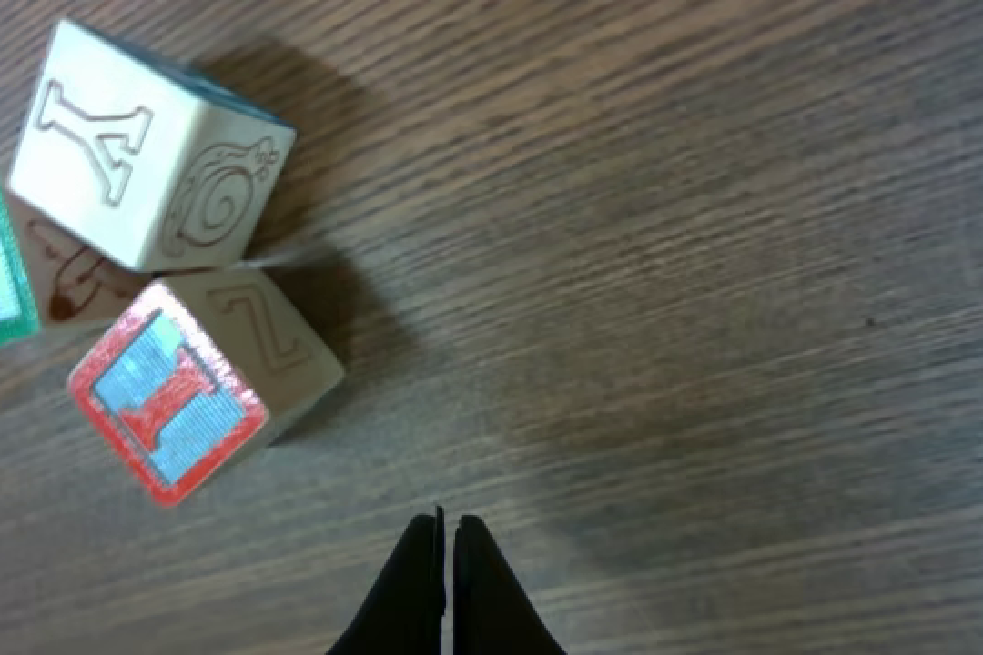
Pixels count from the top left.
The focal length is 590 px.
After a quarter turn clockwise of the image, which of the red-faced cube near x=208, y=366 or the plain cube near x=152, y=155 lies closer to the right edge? The plain cube
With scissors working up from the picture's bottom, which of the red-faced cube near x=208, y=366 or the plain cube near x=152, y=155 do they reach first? The red-faced cube
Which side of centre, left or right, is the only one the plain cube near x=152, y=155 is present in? Left
